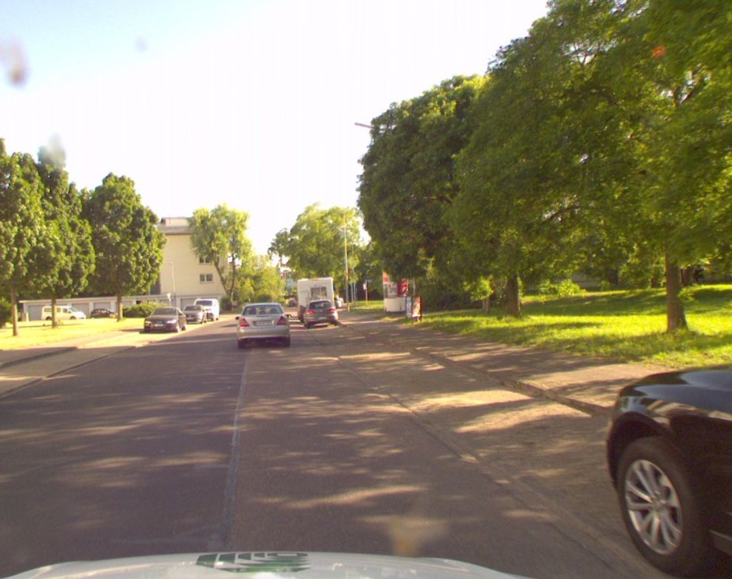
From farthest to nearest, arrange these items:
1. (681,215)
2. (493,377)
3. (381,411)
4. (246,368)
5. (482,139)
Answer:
1. (482,139)
2. (246,368)
3. (493,377)
4. (681,215)
5. (381,411)

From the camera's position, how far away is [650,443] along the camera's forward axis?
411cm

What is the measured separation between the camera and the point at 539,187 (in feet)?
59.7

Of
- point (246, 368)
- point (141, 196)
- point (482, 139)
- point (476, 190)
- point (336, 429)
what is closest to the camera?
point (336, 429)

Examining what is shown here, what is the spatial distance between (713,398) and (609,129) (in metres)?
13.3

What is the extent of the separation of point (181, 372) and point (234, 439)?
792 cm

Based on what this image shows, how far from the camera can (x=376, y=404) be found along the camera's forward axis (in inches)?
398

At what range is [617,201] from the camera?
46.1ft

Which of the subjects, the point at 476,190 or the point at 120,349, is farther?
the point at 120,349

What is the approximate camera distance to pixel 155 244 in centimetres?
5131

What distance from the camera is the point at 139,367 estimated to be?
16530mm

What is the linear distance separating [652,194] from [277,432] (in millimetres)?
6562

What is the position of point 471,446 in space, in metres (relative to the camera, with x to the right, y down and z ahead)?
(1.00, 1.59, 7.28)

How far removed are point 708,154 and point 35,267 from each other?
91.9 ft

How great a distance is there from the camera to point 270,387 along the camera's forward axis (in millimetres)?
11896

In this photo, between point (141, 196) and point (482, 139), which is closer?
point (482, 139)

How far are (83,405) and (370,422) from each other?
4.75m

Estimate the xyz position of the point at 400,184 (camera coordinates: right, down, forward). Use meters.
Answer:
(0.93, -3.31, 22.57)

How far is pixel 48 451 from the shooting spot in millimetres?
6844

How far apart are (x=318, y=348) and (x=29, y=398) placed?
10525 millimetres

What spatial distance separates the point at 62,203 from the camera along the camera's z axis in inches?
1620

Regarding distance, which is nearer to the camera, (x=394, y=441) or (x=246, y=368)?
(x=394, y=441)

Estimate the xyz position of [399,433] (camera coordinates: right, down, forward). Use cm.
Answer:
(31, 161, 790)
